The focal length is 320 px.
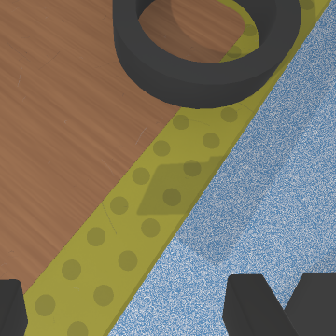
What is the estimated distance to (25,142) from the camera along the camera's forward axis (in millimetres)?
164

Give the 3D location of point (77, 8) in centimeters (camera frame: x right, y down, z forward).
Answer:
(-5.8, -10.2, 19.7)

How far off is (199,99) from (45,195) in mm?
95

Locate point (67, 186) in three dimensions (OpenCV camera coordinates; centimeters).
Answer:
(-5.2, 0.9, 15.9)

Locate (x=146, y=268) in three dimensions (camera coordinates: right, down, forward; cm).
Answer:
(-1.1, 4.8, 15.2)

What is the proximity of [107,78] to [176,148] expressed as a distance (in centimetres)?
5.8

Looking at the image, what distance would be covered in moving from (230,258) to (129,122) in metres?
0.684

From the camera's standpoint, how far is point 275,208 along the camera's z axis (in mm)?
847

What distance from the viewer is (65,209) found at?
15.5cm

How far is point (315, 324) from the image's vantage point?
0.635 meters

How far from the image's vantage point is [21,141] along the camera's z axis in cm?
16.4

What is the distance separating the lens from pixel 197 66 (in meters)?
0.163

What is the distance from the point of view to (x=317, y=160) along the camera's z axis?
0.905 m

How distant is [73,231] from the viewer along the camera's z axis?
15.2 centimetres

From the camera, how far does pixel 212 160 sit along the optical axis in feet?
0.571
